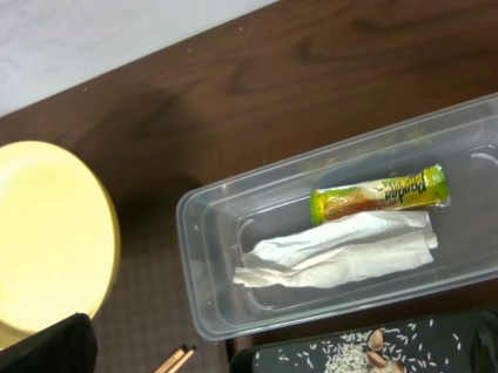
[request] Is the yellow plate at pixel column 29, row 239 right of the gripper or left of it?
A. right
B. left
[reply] B
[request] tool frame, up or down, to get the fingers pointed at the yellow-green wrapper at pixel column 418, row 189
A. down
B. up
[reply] A
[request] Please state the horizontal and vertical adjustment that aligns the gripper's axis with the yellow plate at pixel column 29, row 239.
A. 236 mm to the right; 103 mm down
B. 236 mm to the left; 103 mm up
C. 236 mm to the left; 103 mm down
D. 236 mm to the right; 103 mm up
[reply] C
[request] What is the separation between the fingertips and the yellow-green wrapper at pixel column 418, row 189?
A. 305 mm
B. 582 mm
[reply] A
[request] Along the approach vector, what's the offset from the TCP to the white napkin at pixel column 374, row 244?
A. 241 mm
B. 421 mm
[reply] A
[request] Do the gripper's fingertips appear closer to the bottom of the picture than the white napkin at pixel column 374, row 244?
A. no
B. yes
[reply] B
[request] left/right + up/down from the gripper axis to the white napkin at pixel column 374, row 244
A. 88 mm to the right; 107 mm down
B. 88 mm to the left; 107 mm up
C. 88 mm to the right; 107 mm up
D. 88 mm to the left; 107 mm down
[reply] A
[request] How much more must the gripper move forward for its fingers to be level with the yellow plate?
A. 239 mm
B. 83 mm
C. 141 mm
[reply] A
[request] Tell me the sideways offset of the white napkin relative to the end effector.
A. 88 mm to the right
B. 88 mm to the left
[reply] A
